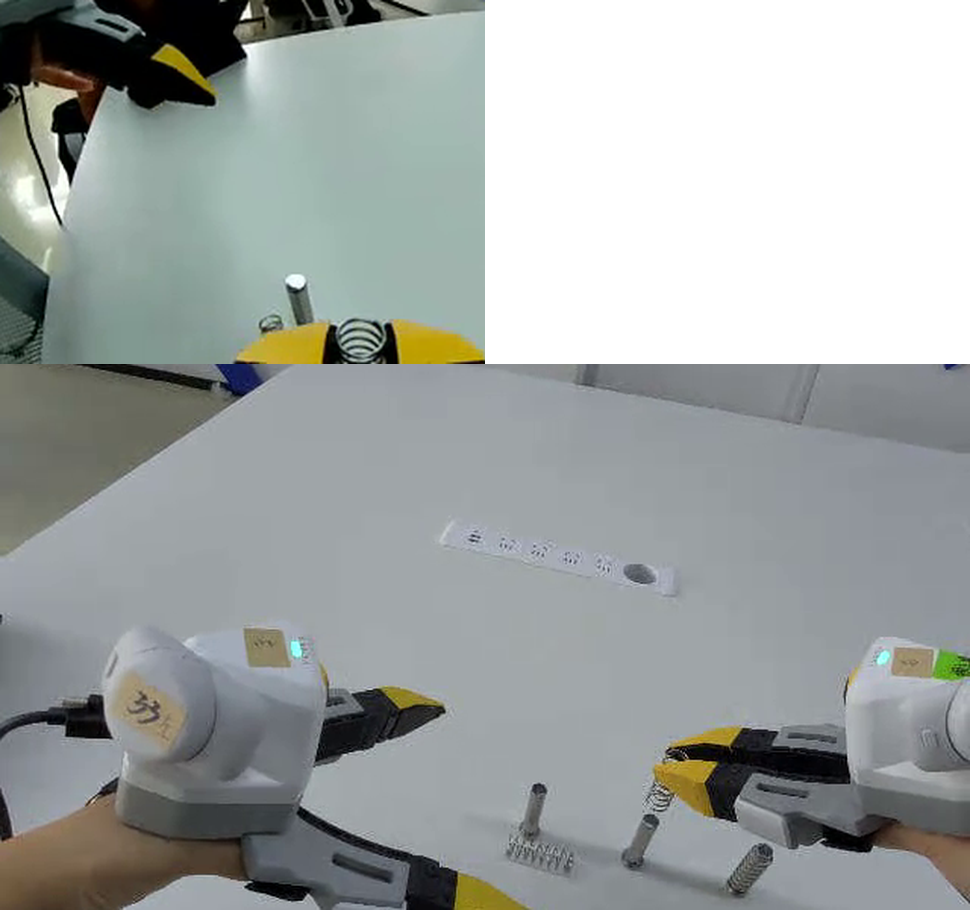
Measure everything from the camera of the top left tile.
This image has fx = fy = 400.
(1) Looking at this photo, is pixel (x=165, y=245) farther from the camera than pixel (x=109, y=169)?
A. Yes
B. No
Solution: B. No
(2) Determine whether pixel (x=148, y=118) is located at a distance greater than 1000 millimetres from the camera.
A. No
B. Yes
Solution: A. No
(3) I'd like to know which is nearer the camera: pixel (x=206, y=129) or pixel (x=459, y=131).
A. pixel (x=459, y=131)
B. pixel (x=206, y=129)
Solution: A. pixel (x=459, y=131)
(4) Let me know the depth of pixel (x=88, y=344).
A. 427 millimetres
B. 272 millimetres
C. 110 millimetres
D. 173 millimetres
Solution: B. 272 millimetres
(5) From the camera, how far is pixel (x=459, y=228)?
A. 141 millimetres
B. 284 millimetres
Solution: B. 284 millimetres
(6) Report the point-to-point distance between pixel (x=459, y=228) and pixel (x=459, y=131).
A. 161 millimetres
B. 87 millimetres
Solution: A. 161 millimetres
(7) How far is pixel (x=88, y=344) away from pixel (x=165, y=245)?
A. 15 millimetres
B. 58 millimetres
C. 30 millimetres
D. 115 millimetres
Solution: D. 115 millimetres
